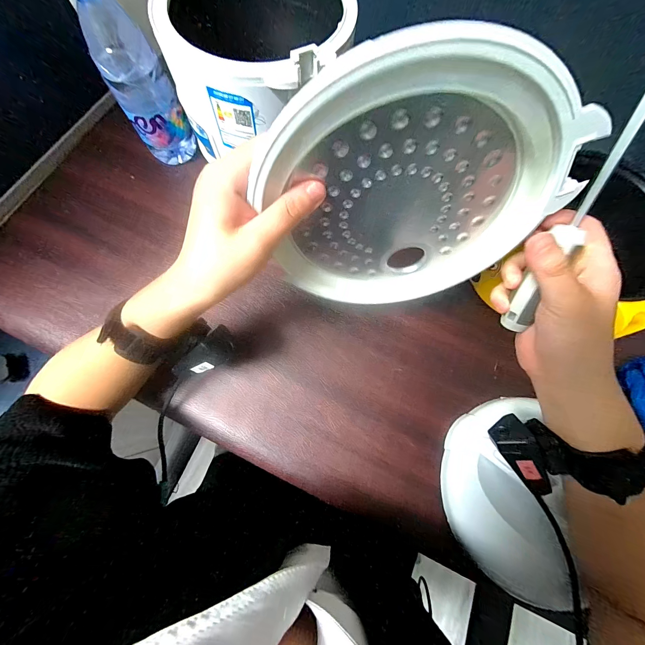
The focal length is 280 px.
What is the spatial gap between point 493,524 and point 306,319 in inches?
12.15

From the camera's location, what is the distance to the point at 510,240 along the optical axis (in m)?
0.216

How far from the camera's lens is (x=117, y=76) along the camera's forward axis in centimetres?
31.9

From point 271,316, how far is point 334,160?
0.242 meters

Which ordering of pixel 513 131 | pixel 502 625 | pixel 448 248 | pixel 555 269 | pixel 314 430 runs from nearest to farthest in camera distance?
pixel 513 131
pixel 555 269
pixel 448 248
pixel 314 430
pixel 502 625

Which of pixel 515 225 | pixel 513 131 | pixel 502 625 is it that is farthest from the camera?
pixel 502 625

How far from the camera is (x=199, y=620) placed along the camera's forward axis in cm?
15.1

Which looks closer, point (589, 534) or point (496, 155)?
point (496, 155)

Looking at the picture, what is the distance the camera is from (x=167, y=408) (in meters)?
0.323

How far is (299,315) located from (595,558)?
0.382 m

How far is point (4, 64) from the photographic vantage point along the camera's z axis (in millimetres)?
374

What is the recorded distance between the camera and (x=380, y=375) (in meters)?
0.358

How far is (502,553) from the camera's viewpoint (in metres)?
0.285

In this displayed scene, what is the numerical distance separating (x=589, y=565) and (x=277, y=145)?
434 millimetres

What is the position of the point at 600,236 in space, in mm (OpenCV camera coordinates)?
(203, -63, 202)

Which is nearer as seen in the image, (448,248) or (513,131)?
(513,131)

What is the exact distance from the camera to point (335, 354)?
362 millimetres

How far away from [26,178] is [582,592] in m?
0.836

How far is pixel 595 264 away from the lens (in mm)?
198

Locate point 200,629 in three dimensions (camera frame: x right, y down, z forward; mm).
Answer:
(-65, 164, 148)

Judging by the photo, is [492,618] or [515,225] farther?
[492,618]

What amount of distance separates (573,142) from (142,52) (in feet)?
1.432

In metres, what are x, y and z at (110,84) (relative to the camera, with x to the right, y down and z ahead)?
(-0.249, -0.280, 0.325)
